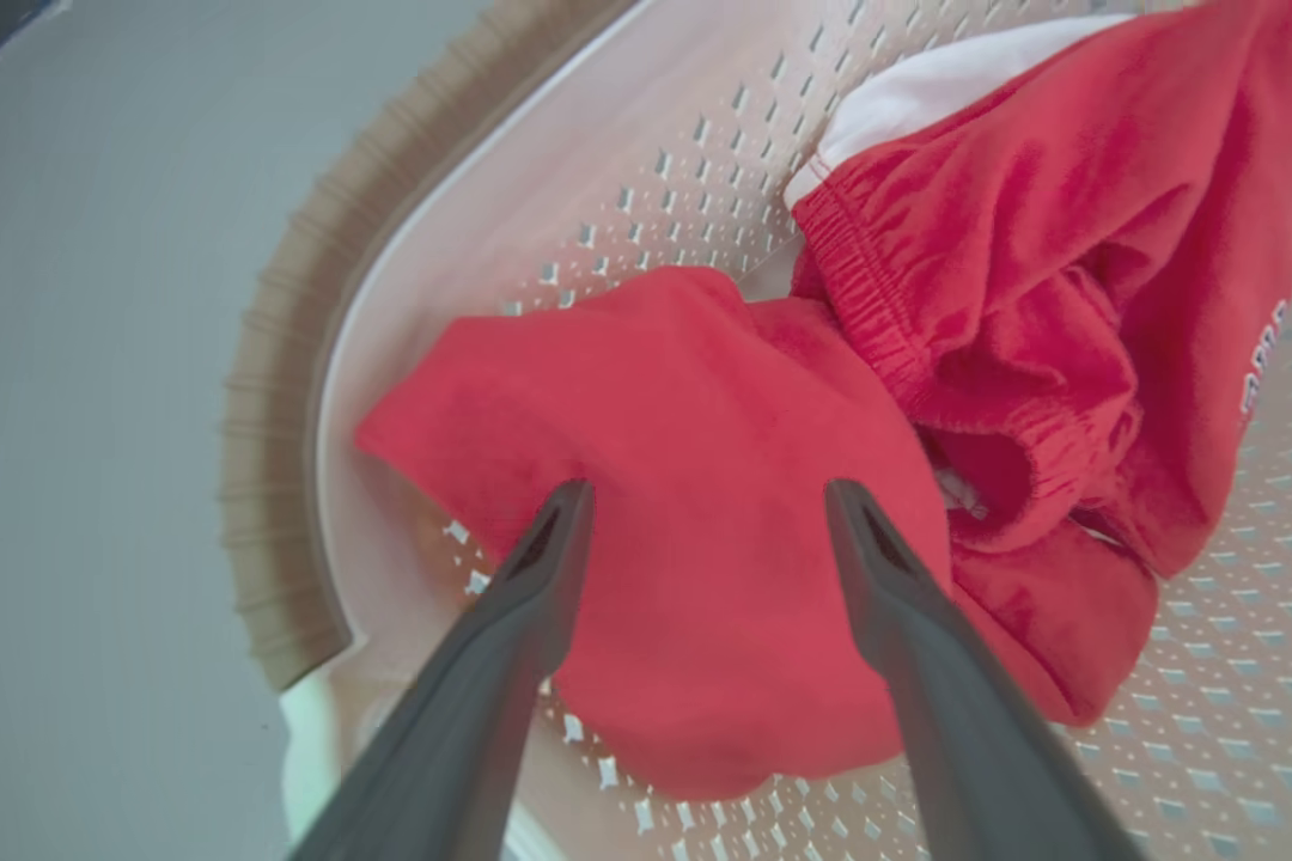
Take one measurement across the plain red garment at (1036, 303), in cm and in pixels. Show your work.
Physical size ≈ 10.8 cm
Endpoints: (1005, 551), (1070, 48)
Size in pixels = sqrt((1070 - 1005)^2 + (551 - 48)^2) = 507 px
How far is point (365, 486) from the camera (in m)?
0.10
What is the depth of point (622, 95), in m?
0.11
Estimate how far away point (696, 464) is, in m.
0.10
